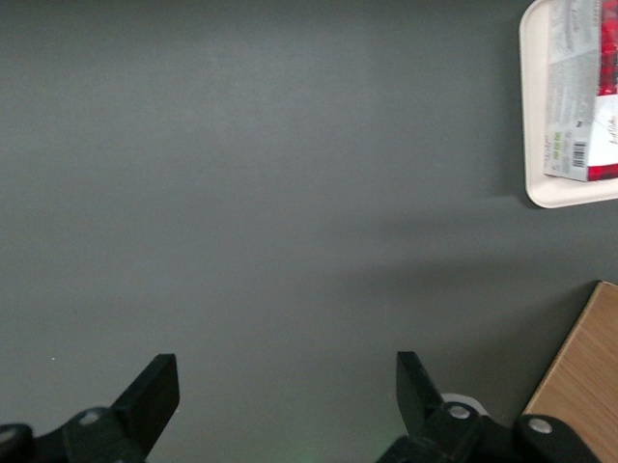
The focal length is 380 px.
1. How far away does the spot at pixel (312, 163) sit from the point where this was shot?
534 millimeters
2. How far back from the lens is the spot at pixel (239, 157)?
540 millimeters
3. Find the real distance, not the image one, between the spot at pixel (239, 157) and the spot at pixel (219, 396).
415 millimeters
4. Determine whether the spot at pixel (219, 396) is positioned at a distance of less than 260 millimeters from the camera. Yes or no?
no
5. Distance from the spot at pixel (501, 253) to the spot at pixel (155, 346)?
575 millimeters
